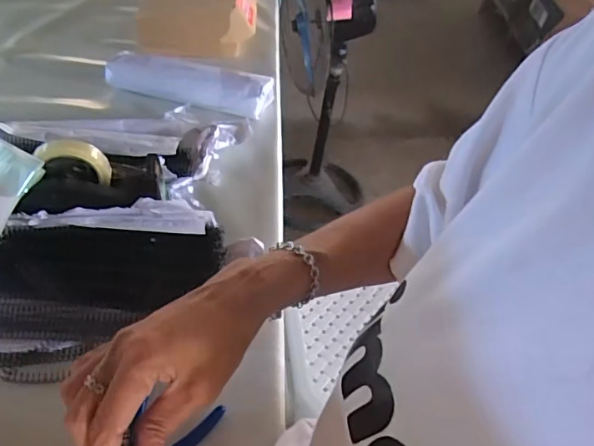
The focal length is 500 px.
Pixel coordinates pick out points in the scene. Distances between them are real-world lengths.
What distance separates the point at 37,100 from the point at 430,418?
2.640 feet

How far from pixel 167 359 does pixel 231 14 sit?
786 millimetres

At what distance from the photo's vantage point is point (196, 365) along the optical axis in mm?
281

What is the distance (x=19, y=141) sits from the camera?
26.30 inches

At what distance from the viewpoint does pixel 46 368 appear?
492 millimetres

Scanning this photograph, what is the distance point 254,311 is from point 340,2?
1.175 m

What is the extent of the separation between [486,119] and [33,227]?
0.496 m

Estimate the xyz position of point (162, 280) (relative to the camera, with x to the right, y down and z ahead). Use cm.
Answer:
(-16.2, 6.8, 58.3)

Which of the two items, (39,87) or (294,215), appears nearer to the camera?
(39,87)

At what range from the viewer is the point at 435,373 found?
0.773ft

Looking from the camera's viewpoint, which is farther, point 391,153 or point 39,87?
point 391,153

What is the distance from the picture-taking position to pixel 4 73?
0.838m

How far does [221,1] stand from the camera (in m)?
0.936

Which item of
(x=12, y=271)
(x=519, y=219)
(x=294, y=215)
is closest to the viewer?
(x=519, y=219)

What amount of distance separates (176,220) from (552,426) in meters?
0.486

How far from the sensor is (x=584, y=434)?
186 mm

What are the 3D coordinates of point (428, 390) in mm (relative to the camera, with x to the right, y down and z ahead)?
(56, 74, 236)

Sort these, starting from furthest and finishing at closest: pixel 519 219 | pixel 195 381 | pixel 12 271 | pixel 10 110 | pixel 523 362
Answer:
pixel 10 110 → pixel 12 271 → pixel 195 381 → pixel 519 219 → pixel 523 362

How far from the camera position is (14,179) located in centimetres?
52.0

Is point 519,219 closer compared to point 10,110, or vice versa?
point 519,219

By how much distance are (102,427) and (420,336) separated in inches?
6.41

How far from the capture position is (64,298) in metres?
0.546

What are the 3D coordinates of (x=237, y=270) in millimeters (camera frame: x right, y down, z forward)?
(-40, 31, 326)
